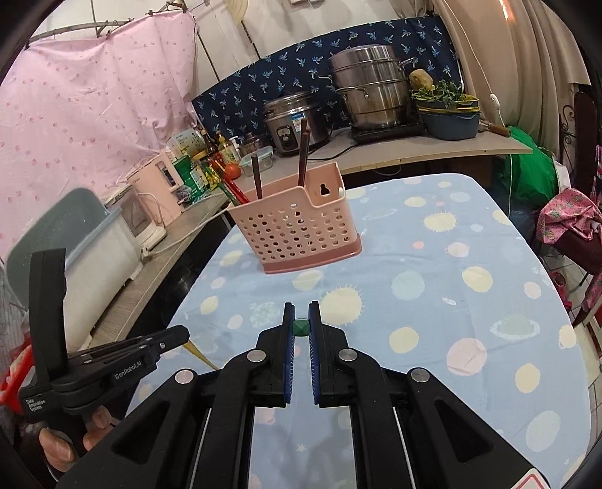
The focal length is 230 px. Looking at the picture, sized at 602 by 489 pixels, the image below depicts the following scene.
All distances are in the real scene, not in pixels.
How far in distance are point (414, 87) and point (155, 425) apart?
107.9cm

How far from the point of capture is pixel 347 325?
0.289 m

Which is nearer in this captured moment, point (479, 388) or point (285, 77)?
point (479, 388)

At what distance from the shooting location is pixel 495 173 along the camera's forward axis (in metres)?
0.613

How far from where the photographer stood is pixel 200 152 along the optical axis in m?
1.108

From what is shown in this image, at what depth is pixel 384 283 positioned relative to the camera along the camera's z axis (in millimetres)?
316

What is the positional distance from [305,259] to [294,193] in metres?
0.124

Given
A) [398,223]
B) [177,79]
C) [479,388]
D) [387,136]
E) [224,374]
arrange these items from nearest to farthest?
[224,374]
[479,388]
[398,223]
[387,136]
[177,79]

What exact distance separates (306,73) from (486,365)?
1.259m

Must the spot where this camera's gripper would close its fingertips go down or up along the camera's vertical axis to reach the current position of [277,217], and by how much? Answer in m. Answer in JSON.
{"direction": "up", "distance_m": 0.091}

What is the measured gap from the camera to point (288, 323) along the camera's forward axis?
0.101m

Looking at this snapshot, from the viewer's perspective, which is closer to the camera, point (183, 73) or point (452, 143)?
point (452, 143)

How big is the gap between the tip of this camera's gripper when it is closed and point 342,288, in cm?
21.8

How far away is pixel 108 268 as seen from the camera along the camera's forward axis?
417mm

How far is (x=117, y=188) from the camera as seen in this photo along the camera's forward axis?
2.232 ft

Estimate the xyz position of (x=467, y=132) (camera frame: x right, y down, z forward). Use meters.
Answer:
(0.541, -0.396, 0.547)

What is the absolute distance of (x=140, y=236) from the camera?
24.24 inches

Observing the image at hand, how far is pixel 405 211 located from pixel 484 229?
16.7cm

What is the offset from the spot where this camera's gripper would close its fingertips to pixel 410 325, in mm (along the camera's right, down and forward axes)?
(129, 51, 122)

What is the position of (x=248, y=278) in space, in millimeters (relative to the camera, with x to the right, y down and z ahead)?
(-107, 50, 449)

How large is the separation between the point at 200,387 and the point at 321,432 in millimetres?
199

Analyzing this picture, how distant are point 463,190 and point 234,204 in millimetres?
481

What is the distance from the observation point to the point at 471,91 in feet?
2.157

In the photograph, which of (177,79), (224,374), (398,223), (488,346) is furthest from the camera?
(177,79)

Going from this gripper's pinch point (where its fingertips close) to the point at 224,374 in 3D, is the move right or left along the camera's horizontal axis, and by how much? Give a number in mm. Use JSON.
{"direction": "left", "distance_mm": 27}

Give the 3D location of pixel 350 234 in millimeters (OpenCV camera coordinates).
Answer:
(77, -29, 372)

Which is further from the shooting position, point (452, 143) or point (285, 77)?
point (285, 77)
